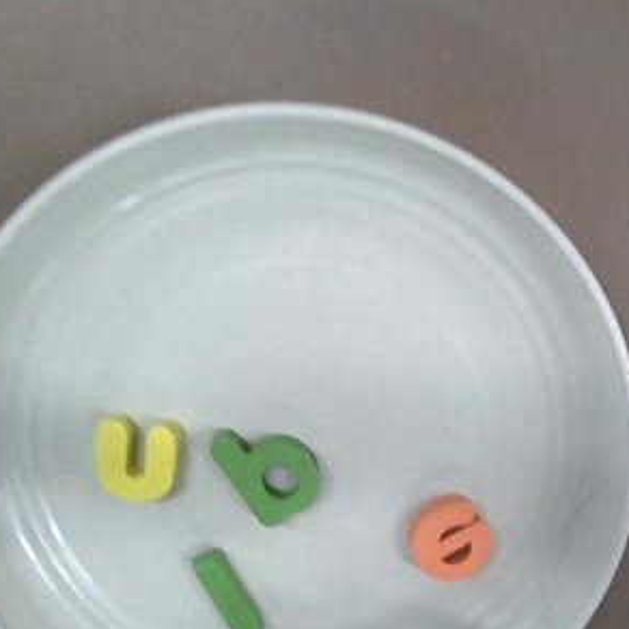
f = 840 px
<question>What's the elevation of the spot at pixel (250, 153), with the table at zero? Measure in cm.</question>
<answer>Around 1.5cm</answer>
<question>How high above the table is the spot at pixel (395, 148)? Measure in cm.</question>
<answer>Around 2.0cm</answer>
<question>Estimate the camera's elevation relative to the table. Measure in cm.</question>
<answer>Around 25.0cm</answer>
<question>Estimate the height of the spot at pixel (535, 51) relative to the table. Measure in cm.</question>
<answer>Around 0.0cm</answer>
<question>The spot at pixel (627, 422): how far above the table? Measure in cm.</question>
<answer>Around 2.4cm</answer>
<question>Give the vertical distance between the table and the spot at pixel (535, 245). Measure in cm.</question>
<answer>Around 2.0cm</answer>
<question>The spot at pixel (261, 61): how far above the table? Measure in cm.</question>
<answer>Around 0.0cm</answer>
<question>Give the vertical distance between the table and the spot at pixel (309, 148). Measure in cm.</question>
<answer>Around 1.6cm</answer>
